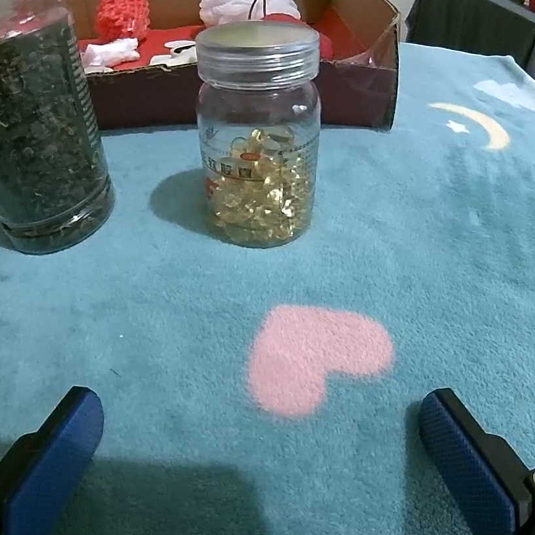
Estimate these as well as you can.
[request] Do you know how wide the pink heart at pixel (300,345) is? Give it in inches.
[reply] Close to 1.7 in.
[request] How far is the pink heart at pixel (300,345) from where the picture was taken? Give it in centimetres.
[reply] Its depth is about 12.6 cm.
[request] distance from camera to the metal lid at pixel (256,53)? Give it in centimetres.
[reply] Looks like 10.4 cm.
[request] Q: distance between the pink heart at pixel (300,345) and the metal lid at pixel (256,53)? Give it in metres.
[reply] Somewhere around 0.090 m.
